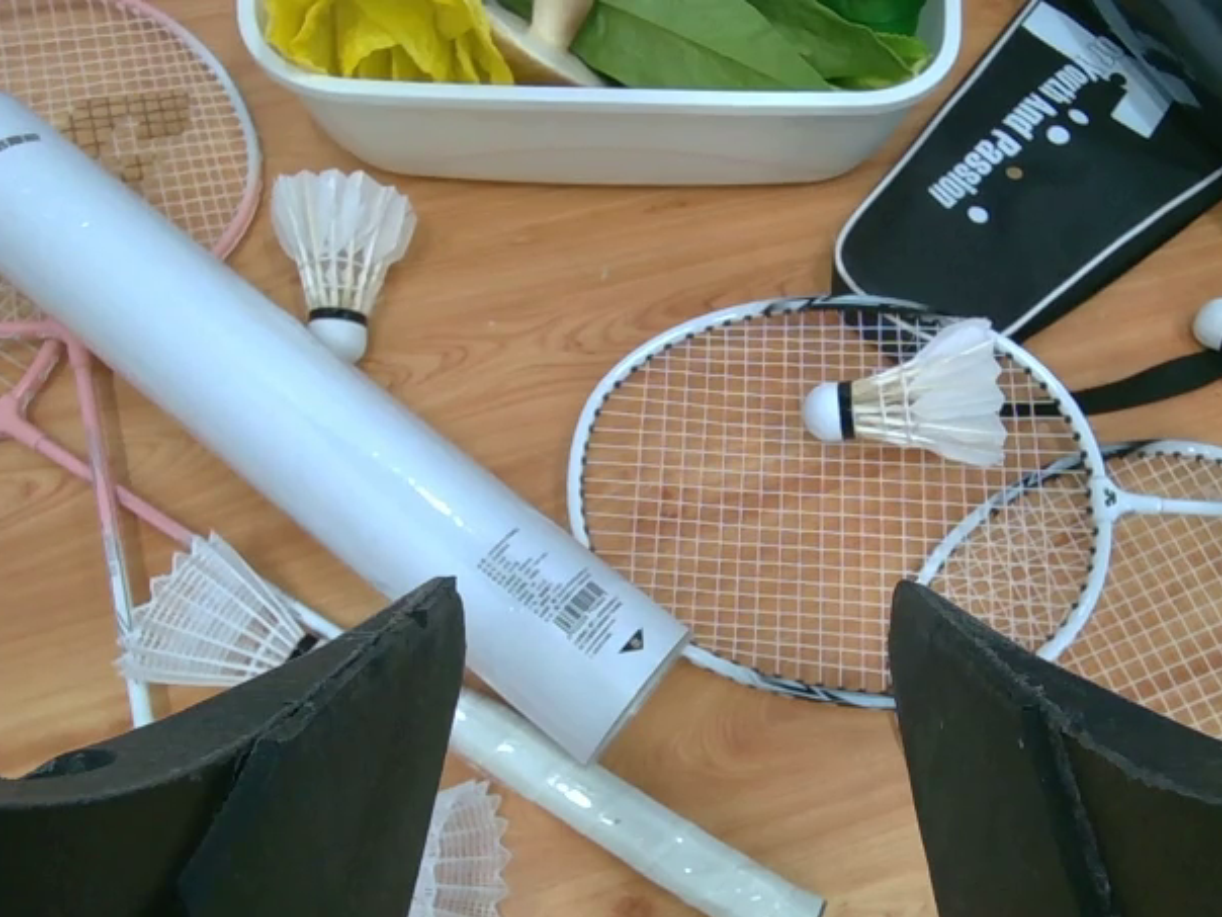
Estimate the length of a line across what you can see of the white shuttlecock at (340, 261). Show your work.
Physical size ≈ 5.2 cm
Edges: (275, 234), (384, 279)
Size in pixels = √((384 - 275)² + (279 - 234)²) = 118 px
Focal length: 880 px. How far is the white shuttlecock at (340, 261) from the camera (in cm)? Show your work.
Depth = focal length · physical size / size in pixels = 880 · 5.2 / 118 = 38.8 cm
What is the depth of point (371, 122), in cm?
41.7
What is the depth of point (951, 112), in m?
0.496
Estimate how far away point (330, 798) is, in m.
0.092
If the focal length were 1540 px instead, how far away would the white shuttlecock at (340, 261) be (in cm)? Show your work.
Depth = focal length · physical size / size in pixels = 1540 · 5.2 / 118 = 67.9 cm
